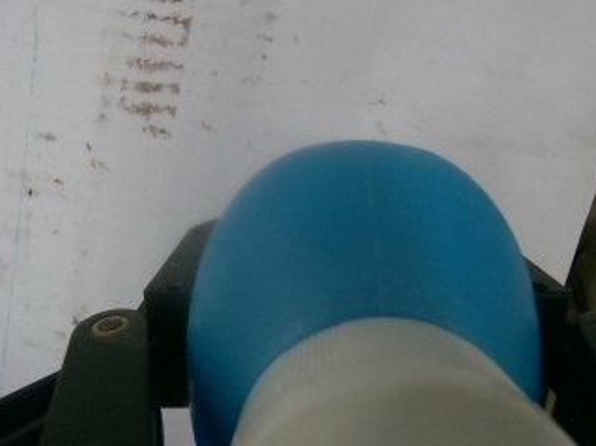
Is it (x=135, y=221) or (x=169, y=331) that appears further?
(x=135, y=221)

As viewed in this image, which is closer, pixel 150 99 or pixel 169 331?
pixel 169 331

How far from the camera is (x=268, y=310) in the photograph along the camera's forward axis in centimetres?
6.9

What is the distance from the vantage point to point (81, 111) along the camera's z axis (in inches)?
8.09

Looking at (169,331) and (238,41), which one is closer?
(169,331)

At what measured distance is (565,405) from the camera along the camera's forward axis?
0.071m

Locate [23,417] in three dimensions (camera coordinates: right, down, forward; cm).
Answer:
(-4.6, 3.2, 6.7)

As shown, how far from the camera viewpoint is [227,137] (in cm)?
20.5

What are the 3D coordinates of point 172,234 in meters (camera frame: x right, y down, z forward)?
(-0.066, 0.006, 0.214)

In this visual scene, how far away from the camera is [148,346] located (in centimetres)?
6.7

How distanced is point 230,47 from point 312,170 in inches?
5.56

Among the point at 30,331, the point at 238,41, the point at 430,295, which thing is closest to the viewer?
the point at 430,295

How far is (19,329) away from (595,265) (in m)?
0.403

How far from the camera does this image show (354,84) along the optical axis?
0.662ft

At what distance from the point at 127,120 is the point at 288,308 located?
174 millimetres

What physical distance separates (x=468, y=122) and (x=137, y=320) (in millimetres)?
189

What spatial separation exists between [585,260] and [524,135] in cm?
18.8

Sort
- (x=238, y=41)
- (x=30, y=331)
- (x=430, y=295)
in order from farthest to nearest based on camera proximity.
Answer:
1. (x=30, y=331)
2. (x=238, y=41)
3. (x=430, y=295)

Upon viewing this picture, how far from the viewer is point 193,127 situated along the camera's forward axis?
0.671 ft

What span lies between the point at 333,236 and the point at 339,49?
6.06 inches

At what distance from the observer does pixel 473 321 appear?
0.228 feet

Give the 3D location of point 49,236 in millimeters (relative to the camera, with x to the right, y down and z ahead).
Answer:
(-133, 7, 215)

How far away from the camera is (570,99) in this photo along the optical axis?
0.204 m
